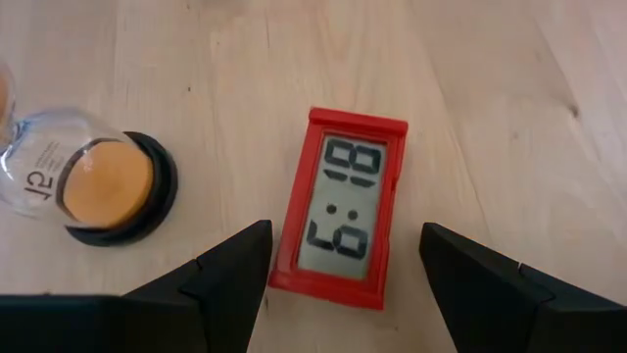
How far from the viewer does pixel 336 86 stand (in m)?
0.130

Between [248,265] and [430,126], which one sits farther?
[430,126]

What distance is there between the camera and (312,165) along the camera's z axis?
0.351ft

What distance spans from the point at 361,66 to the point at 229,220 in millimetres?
82

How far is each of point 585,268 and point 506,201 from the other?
0.101ft

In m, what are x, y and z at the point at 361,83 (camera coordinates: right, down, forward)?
(0.018, -0.039, 0.129)

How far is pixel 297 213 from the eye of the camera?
0.103 m

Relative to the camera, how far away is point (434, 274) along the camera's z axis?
95 millimetres

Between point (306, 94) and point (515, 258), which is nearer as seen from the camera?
point (515, 258)

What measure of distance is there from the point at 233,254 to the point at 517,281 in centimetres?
6.3

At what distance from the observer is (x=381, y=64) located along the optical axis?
0.131 m

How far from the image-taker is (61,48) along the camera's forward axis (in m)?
0.152

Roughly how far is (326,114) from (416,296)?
0.224 feet

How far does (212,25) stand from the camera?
5.77 inches

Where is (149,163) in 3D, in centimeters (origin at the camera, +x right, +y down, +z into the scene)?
(-6.2, -0.6, 11.7)

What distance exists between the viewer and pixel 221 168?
0.125 m

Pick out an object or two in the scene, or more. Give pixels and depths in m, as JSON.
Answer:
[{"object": "red digital clock", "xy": [345, 208], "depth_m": 0.103}]

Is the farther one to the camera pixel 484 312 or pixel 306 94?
pixel 306 94
